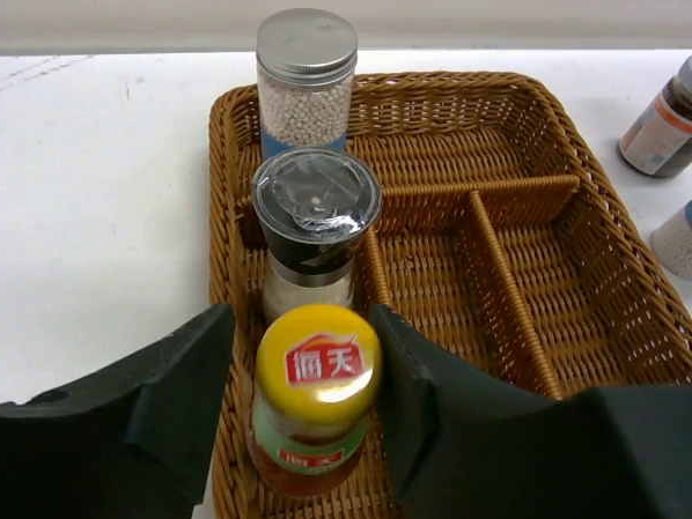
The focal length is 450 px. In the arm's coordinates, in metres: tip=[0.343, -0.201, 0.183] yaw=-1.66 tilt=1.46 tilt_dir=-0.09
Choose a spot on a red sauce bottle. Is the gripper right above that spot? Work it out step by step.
Red sauce bottle: pixel (316, 409)
Spot straight below the gripper: (289, 431)
Offset right in the image ≈ 0.004 m
Offset up in the image ≈ -0.038 m (as if seen from straight overhead; perspective puts the point's pixel above the landing spot)
Image right, in the arm's axes = (cos(yaw), sin(yaw)) = (cos(-1.66), sin(-1.66)) = (-0.089, -0.996)
Image up, in the arm's axes = (-sin(yaw), cos(yaw)) = (0.996, -0.089)
Move = offset right × image right + offset up × image up = 0.004 × (-0.089, -0.996) + (-0.038) × (0.996, -0.089) = (-0.038, -0.001) m
New position = tip + move = (0.343, -0.201) + (-0.038, -0.001) = (0.305, -0.202) m
Length of the move = √((-0.038)² + (-0.001)²) = 0.038 m
Lined up (within 0.02 m)? 0.038 ≥ 0.02, so no
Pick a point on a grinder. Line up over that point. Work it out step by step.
Grinder: pixel (316, 228)
Spot straight below the gripper: (289, 431)
Offset right in the image ≈ 0.009 m
Offset up in the image ≈ 0.060 m
Image right, in the arm's axes = (cos(yaw), sin(yaw)) = (cos(-1.66), sin(-1.66)) = (-0.089, -0.996)
Image up, in the arm's axes = (-sin(yaw), cos(yaw)) = (0.996, -0.089)
Move = offset right × image right + offset up × image up = 0.009 × (-0.089, -0.996) + 0.060 × (0.996, -0.089) = (0.059, -0.014) m
New position = tip + move = (0.343, -0.201) + (0.059, -0.014) = (0.402, -0.215) m
Length of the move = √(0.059² + (-0.014)²) = 0.061 m
Lined up before moving (within 0.02 m)? 0.061 ≥ 0.02, so no
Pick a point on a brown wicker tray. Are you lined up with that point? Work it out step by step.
Brown wicker tray: pixel (461, 83)
Spot straight below the gripper: (289, 431)
Offset right in the image ≈ 0.141 m
Offset up in the image ≈ 0.281 m
Image right, in the arm's axes = (cos(yaw), sin(yaw)) = (cos(-1.66), sin(-1.66)) = (-0.089, -0.996)
Image up, in the arm's axes = (-sin(yaw), cos(yaw)) = (0.996, -0.089)
Move = offset right × image right + offset up × image up = 0.141 × (-0.089, -0.996) + 0.281 × (0.996, -0.089) = (0.267, -0.165) m
New position = tip + move = (0.343, -0.201) + (0.267, -0.165) = (0.610, -0.366) m
Length of the move = √(0.267² + (-0.165)²) = 0.314 m
Lined up (within 0.02 m)? 0.314 ≥ 0.02, so no
